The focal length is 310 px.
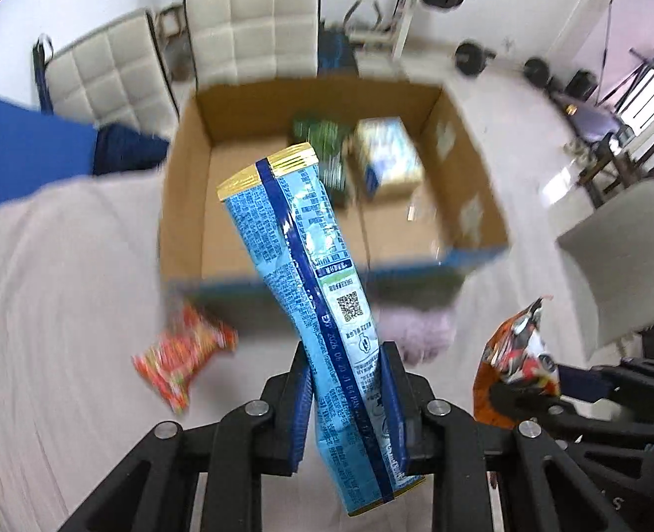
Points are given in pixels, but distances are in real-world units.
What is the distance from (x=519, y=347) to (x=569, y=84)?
10.779 feet

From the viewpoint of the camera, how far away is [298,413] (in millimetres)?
77

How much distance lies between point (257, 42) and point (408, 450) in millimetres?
1006

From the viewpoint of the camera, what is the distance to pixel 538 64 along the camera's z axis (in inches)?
65.06

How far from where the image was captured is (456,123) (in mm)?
325

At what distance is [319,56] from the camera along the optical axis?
52.51 inches

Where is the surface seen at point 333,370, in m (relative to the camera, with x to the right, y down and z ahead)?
(0.002, 0.037, 0.102)

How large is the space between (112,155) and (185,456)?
93.3 cm

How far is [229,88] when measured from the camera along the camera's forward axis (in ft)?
1.078

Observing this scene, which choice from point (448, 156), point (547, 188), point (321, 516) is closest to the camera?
point (321, 516)

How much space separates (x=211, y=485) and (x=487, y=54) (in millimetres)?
2729

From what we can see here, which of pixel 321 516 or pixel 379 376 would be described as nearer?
pixel 379 376

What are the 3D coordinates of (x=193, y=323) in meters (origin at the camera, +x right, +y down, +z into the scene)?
(-0.153, 0.065, 0.319)

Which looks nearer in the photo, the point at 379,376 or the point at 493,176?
the point at 379,376

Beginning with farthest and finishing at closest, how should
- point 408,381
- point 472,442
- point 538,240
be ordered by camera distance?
point 538,240, point 408,381, point 472,442

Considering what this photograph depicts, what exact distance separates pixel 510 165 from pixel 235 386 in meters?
1.723

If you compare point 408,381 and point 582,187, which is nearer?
point 408,381

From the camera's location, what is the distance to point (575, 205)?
4.566ft

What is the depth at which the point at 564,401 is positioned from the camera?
106 mm

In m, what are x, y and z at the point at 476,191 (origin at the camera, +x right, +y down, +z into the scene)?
(0.166, -0.083, 0.303)

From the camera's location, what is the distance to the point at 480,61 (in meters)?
1.512

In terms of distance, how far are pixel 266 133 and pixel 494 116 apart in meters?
1.803

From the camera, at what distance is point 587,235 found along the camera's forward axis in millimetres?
651
